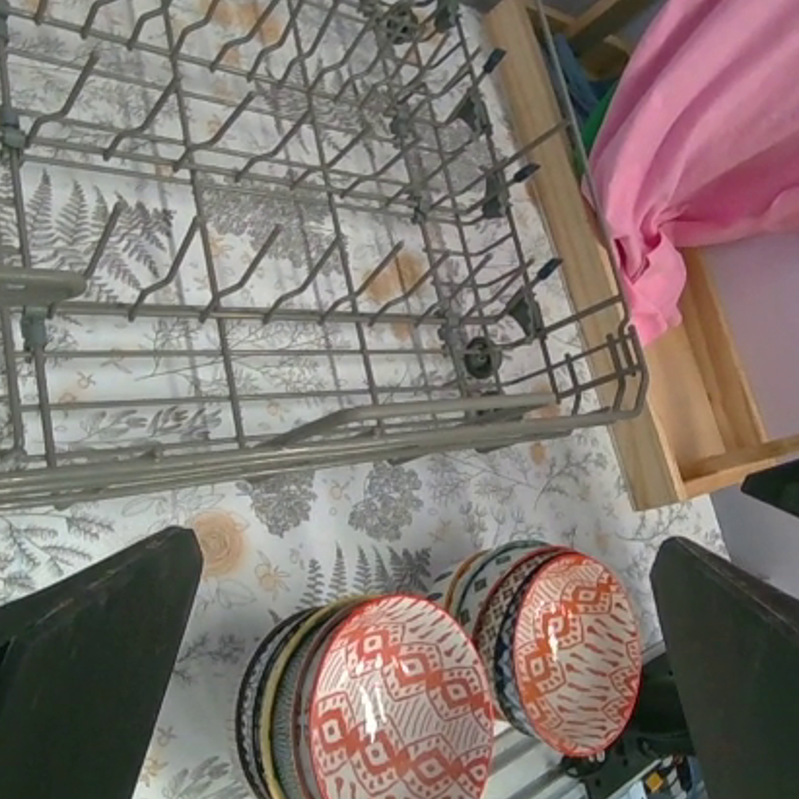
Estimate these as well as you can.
[request] What forward advance puts the fingertips level with the top red-and-white bowl seen at (401, 741)?
(1) 0.07 m (2) 0.03 m
[reply] (2) 0.03 m
[request] Would lining up on the top red-and-white bowl seen at (401, 741) mean heading right?
(1) Yes (2) No
[reply] (2) No
